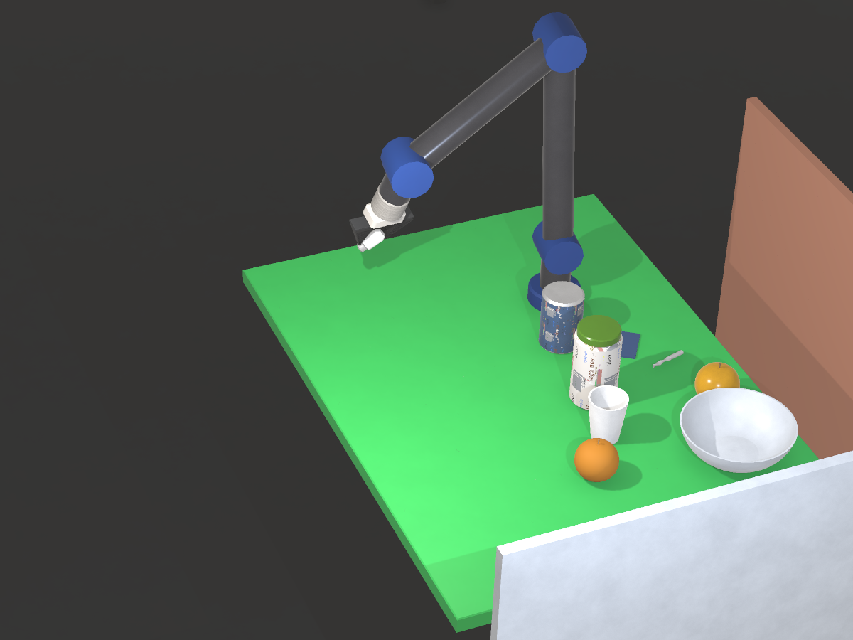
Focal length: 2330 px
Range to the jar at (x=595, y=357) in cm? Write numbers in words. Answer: Three hundred eighty-seven centimetres
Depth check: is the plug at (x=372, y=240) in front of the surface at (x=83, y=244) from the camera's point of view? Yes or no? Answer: Yes
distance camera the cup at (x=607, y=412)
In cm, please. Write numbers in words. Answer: Three hundred eighty-two centimetres
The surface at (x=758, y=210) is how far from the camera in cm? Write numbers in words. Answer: Four hundred fifty-six centimetres
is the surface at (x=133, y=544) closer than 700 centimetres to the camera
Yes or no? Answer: Yes
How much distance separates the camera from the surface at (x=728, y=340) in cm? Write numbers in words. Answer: Four hundred eighty centimetres
